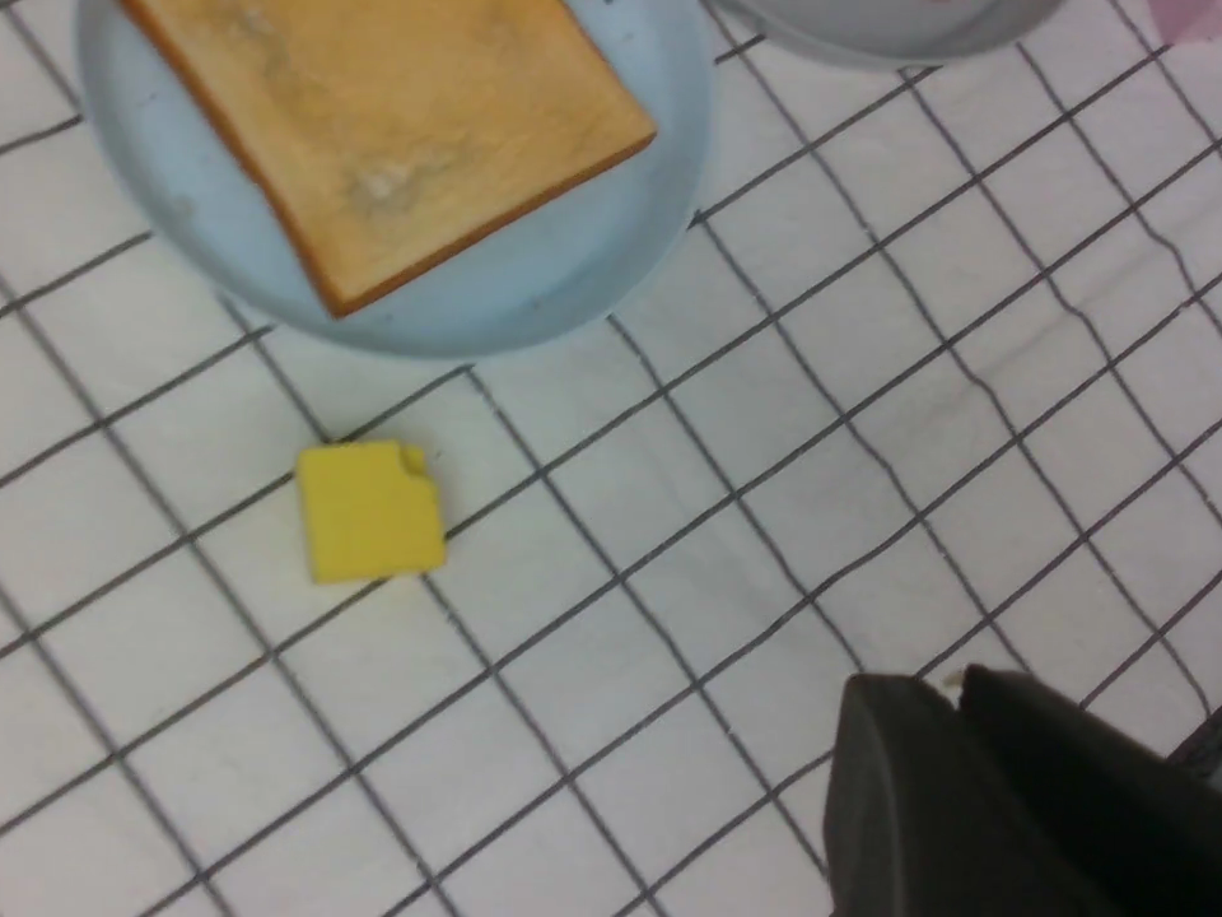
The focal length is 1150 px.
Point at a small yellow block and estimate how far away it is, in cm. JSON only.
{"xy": [369, 512], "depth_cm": 29.5}
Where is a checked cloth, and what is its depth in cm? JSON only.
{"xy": [569, 637], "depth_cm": 33.5}
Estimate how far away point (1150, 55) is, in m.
0.423
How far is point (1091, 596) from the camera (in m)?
0.377
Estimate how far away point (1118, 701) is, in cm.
37.2
